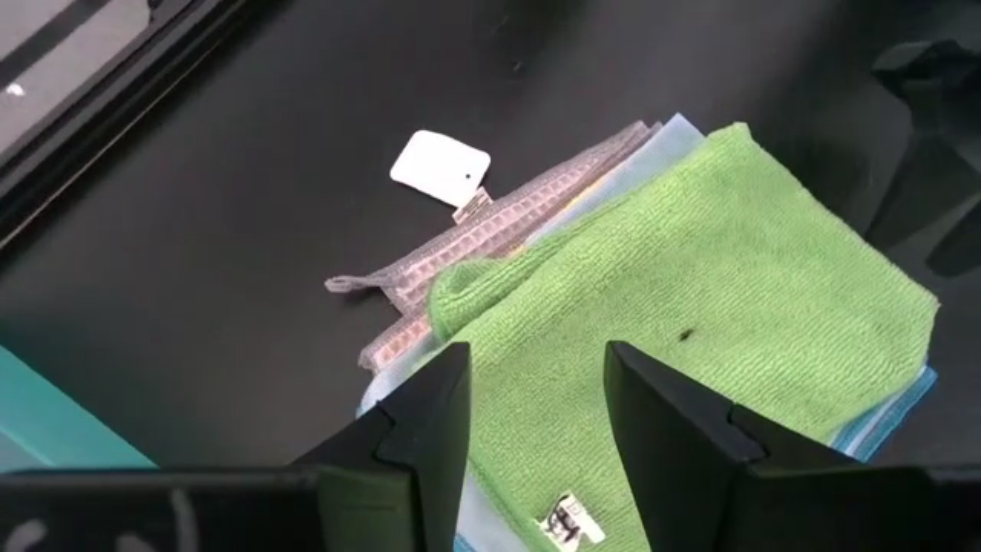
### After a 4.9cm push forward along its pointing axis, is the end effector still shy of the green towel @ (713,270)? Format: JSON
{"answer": true}

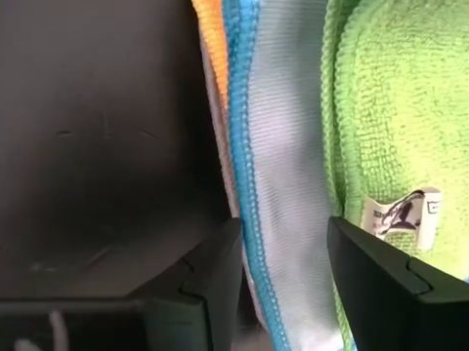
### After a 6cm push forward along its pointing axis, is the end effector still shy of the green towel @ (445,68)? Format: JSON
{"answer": false}

